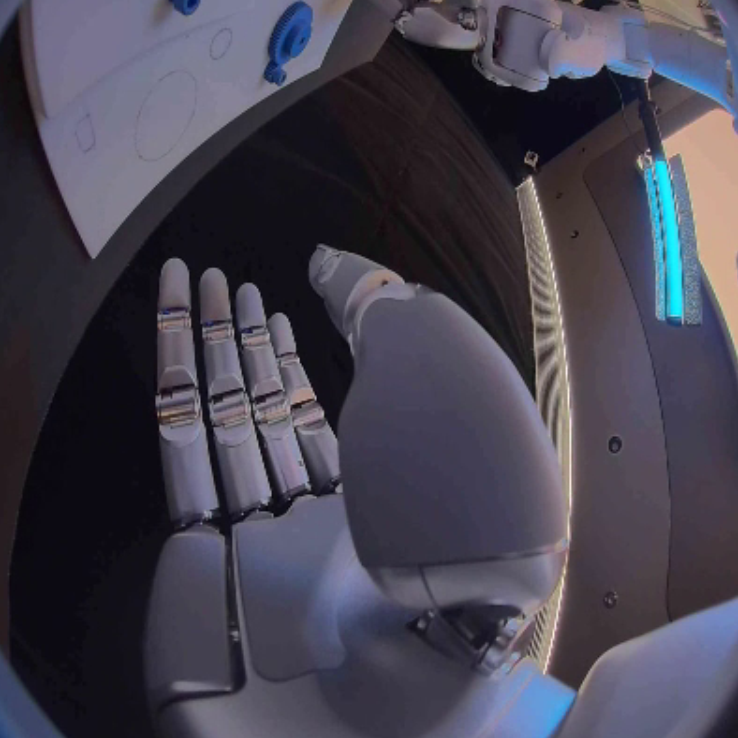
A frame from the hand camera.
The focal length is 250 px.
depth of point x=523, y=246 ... 218 centimeters
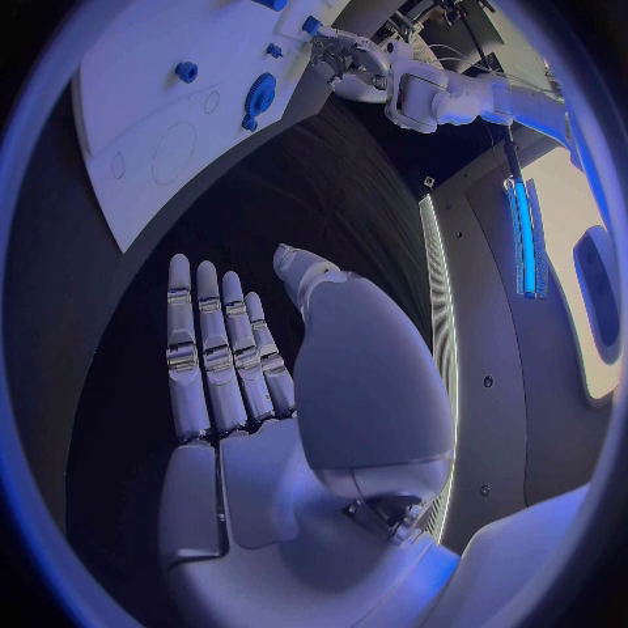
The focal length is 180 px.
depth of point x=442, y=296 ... 170 centimeters
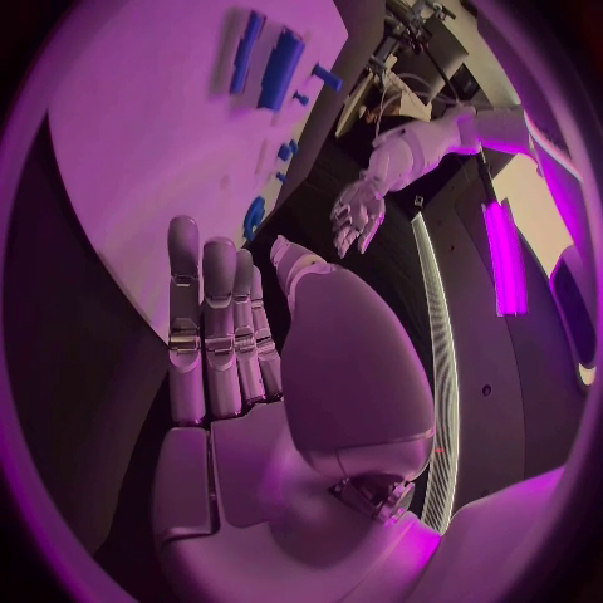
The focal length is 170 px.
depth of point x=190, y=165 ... 10 centimeters
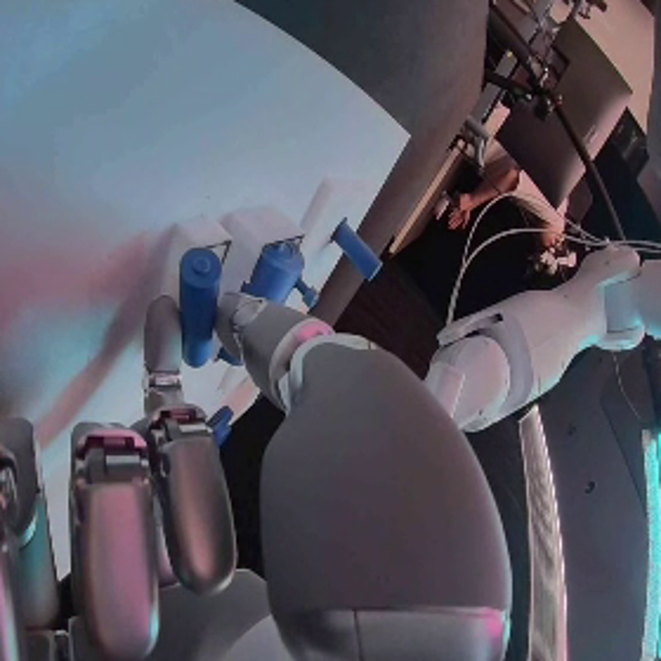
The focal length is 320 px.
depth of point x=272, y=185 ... 15 centimeters
